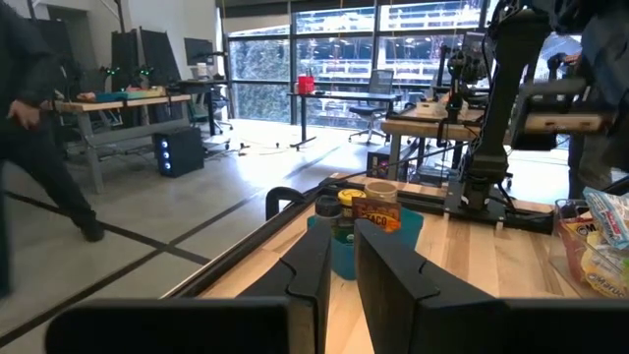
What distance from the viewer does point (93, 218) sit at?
2.243m

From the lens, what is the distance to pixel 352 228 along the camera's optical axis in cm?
52.1

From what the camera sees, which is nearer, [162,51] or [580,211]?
[580,211]

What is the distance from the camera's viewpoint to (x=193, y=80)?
3910 mm

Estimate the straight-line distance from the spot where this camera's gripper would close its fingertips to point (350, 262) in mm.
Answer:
399

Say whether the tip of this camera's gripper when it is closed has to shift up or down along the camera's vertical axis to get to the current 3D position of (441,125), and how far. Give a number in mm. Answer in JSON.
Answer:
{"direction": "up", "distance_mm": 340}

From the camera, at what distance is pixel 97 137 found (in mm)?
3054

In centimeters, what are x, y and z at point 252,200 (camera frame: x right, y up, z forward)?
(-60.9, -18.8, 301.4)

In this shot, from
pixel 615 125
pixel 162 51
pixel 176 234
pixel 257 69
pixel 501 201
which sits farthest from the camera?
pixel 257 69

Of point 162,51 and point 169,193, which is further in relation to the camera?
point 162,51

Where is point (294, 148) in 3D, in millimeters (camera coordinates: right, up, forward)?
(-333, 468, 4792)

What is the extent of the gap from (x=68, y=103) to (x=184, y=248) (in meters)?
1.940

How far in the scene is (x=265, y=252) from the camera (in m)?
0.582

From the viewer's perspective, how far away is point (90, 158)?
118.71 inches

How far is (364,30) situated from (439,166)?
2.688 m

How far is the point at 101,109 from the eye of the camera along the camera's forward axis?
2.946 metres

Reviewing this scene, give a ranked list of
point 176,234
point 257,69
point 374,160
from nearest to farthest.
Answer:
point 176,234
point 374,160
point 257,69

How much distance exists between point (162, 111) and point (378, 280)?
4.164 metres

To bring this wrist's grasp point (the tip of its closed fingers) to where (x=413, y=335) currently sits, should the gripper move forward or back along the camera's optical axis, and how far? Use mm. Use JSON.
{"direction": "back", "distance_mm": 50}

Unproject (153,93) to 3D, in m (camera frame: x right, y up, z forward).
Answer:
(-1.795, 0.951, 3.486)

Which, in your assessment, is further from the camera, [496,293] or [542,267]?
[542,267]

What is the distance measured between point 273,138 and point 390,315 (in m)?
5.237

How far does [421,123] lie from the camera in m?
1.964

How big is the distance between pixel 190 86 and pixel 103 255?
7.899 feet

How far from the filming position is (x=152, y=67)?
371.5cm

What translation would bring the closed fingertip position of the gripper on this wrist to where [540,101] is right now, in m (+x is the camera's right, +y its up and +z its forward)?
(0.143, 0.073, 0.106)

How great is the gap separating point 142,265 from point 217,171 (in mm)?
1908
